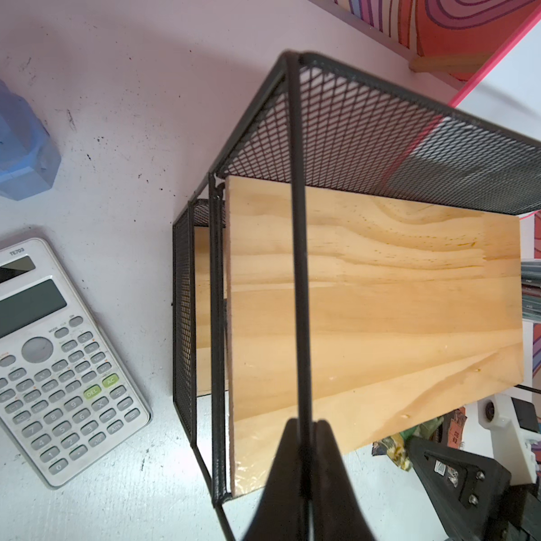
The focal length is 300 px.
> Relative to my fingertips, how far to the side is the top board at [415, 305]? A rough figure will do.
Right 8 cm
> how far ahead along the gripper direction is the top board at [415, 305]
A rough figure will do.
11 cm
